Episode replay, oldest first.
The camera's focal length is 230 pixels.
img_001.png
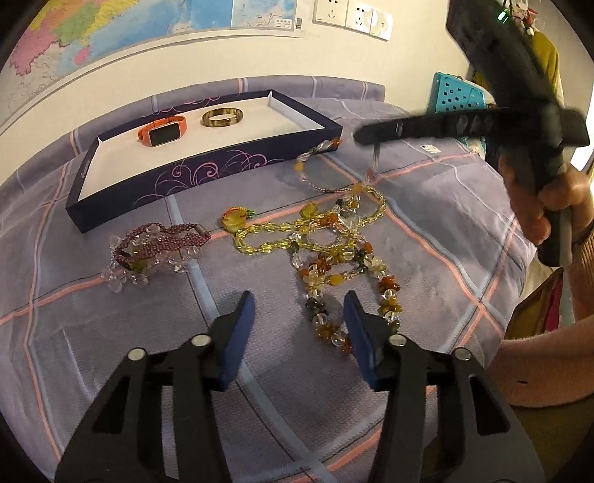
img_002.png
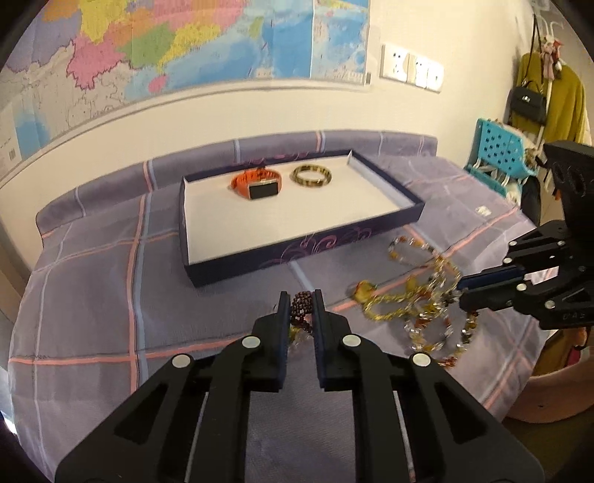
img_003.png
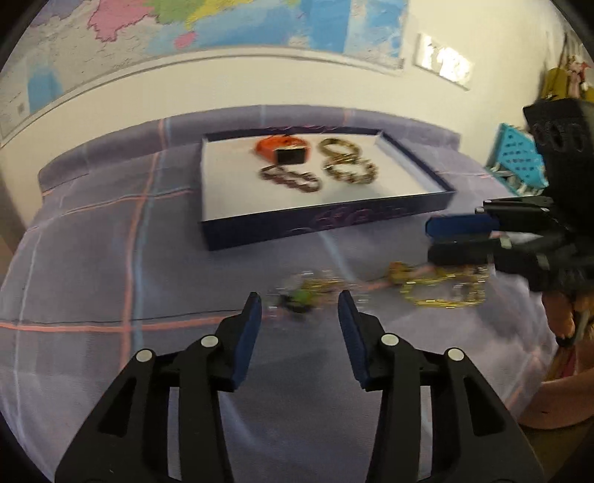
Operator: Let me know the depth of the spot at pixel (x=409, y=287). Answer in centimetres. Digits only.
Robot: 17.1
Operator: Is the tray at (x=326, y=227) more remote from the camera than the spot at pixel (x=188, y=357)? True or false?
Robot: True
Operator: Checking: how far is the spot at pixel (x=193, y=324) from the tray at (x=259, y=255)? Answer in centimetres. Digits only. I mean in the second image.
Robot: 8.6
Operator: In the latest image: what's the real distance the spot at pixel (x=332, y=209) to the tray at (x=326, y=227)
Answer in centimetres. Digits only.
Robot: 2.1
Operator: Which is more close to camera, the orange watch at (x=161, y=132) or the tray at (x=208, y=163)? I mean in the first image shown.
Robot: tray
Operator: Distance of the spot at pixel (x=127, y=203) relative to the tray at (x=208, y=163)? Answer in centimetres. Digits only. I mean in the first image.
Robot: 8.2
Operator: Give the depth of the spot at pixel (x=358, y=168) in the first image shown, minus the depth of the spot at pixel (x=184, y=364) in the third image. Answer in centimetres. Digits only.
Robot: 17.3
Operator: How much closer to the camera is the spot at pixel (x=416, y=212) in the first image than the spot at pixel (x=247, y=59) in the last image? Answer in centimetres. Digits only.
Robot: 8.5
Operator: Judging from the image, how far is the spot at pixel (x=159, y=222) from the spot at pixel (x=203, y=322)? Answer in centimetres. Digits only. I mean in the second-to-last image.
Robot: 16.8
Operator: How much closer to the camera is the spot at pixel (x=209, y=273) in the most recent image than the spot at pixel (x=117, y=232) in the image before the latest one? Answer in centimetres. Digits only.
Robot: 7.7
